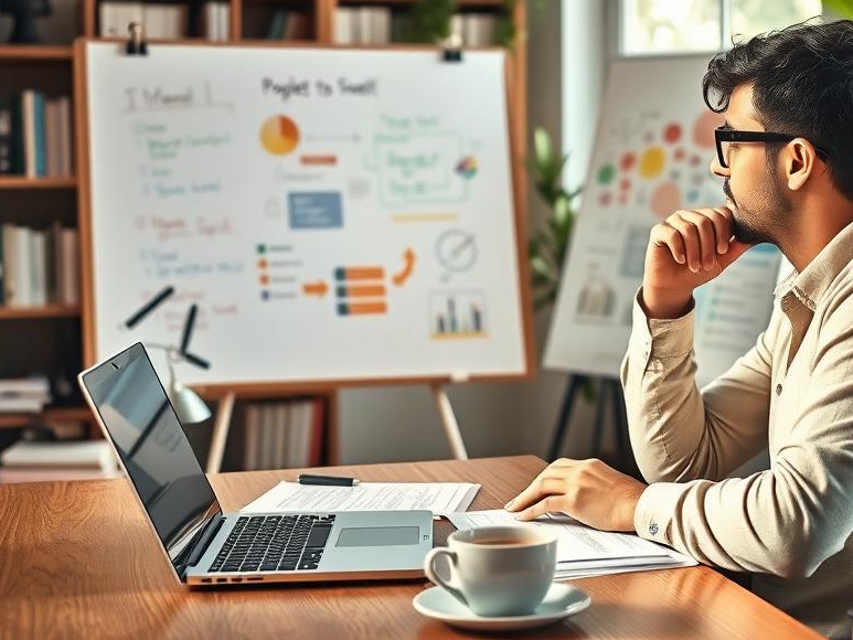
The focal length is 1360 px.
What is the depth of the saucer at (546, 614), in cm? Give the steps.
Edge pixels: (414, 609), (591, 604)
True size ≈ 15.9 cm
Apparent size = sqrt((591 - 414)^2 + (609 - 604)^2) = 177 px
Depth = focal length * true size / apparent size = 1360 * 15.9 / 177 = 122.2 cm
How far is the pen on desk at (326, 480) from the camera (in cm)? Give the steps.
Edge pixels: (297, 479), (356, 481)
True size ≈ 8.0 cm
Apparent size = sqrt((356 - 297)^2 + (481 - 479)^2) = 59 px
Depth = focal length * true size / apparent size = 1360 * 8.0 / 59 = 184.4 cm
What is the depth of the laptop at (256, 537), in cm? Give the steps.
Edge pixels: (80, 378), (421, 577)
True size ≈ 42.6 cm
Apparent size = sqrt((421 - 80)^2 + (577 - 378)^2) = 395 px
Depth = focal length * true size / apparent size = 1360 * 42.6 / 395 = 146.7 cm
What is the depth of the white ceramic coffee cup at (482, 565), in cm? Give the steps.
Edge pixels: (423, 568), (555, 568)
True size ≈ 11.7 cm
Apparent size = 555 - 423 = 132 px
Depth = focal length * true size / apparent size = 1360 * 11.7 / 132 = 120.5 cm
